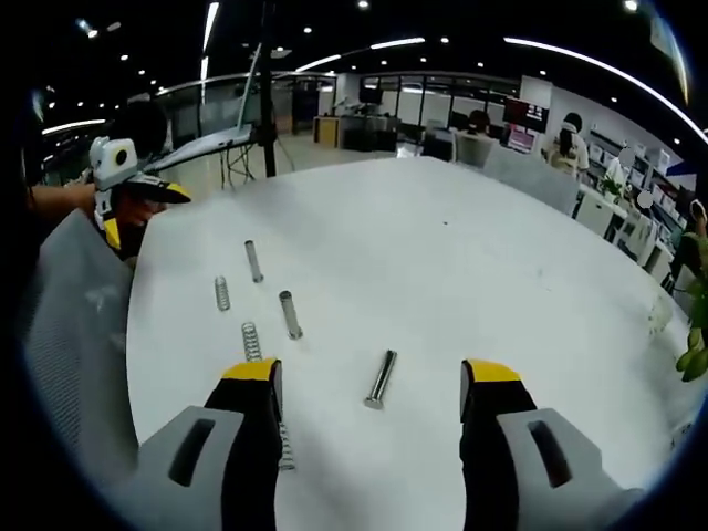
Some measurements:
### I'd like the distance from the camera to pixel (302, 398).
0.174 meters

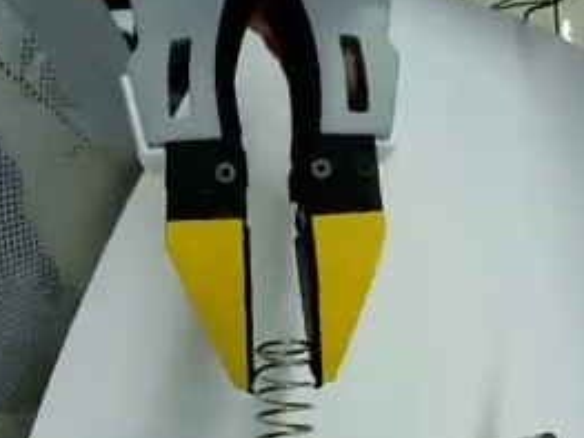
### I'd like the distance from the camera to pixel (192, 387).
0.208 meters

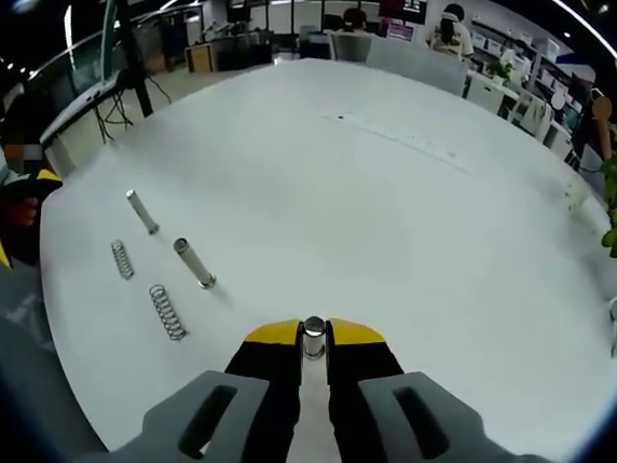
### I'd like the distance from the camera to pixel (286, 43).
3.578 meters

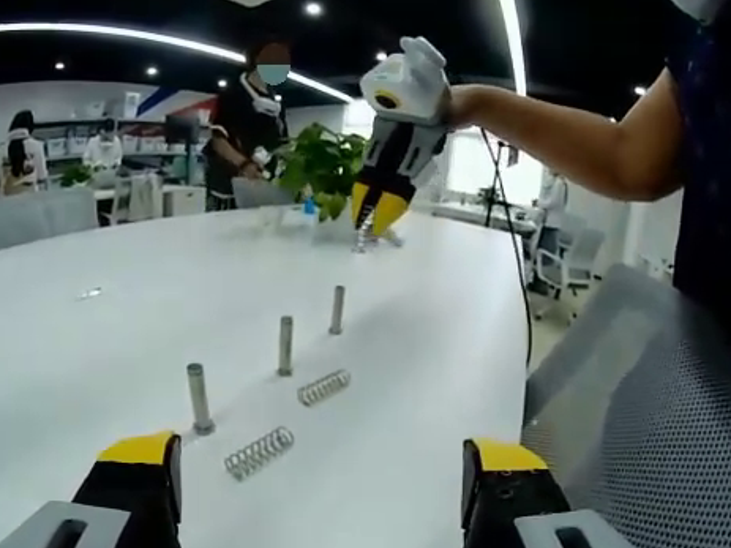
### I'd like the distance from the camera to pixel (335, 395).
0.282 meters

